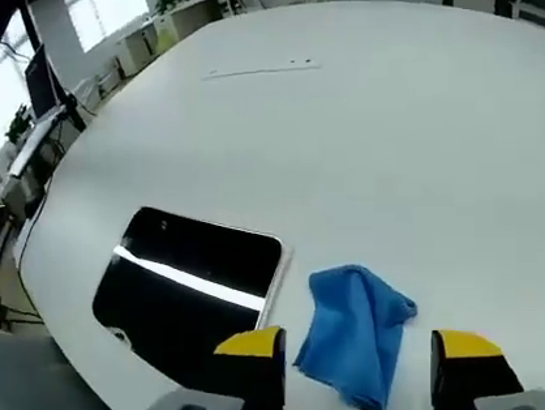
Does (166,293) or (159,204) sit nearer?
(166,293)

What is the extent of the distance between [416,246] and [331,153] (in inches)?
5.56

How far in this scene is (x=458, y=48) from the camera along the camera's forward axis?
0.389 meters

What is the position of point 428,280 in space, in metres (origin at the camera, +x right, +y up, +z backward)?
(0.119, -0.060, -0.184)

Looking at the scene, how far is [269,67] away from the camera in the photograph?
0.485 metres

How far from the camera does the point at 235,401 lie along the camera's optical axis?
59mm

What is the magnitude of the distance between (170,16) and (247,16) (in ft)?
9.452

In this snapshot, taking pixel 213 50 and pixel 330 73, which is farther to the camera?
pixel 213 50

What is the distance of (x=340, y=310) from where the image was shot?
0.593 ft

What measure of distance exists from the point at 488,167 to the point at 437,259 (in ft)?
0.428

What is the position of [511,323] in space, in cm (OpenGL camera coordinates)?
(17.7, -9.4, -13.6)

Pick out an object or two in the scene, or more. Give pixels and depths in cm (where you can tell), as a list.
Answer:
- mirror [191, 281]
- blue cloth [357, 332]: 15.9 cm

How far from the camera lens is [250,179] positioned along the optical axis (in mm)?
308

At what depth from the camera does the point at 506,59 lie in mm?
339

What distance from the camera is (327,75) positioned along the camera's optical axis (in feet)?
1.342

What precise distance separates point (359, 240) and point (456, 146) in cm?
16.4

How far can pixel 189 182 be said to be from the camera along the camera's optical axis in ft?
1.120

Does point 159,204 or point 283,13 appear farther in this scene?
point 283,13
